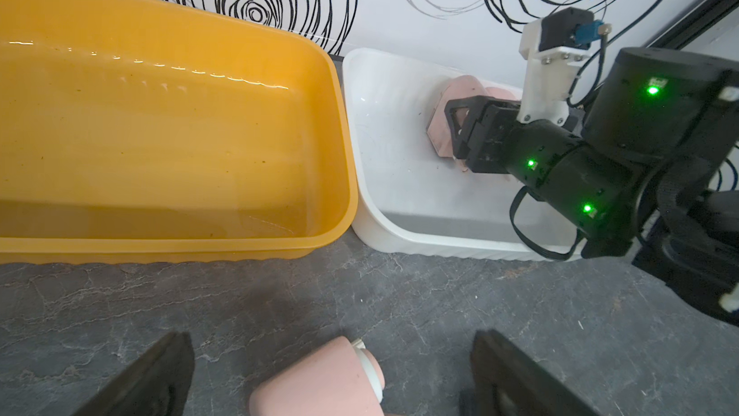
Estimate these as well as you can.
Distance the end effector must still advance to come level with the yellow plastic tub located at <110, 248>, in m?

0.081 m

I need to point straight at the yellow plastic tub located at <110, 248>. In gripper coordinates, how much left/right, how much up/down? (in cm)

left by 13.3 cm, then down by 3.3 cm

